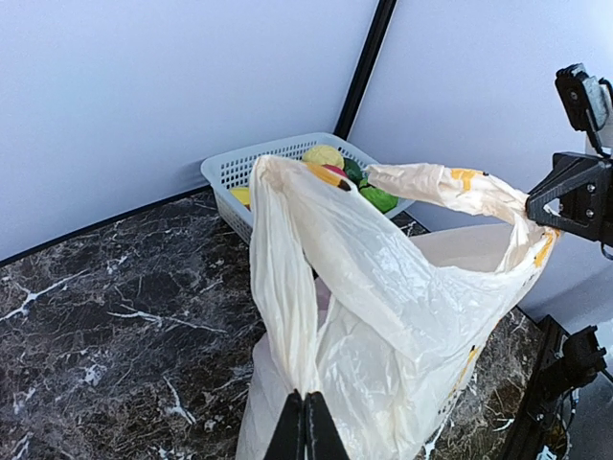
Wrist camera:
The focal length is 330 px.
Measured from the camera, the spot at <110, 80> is 0.390 metres away.
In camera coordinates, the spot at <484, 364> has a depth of 0.477 metres.
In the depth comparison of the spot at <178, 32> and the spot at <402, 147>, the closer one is the spot at <178, 32>.
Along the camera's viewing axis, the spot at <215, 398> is 0.355 metres out.
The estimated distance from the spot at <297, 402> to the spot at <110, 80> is 0.490 metres.
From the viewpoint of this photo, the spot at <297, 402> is 0.083 metres away.
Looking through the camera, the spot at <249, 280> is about 0.502 metres away.
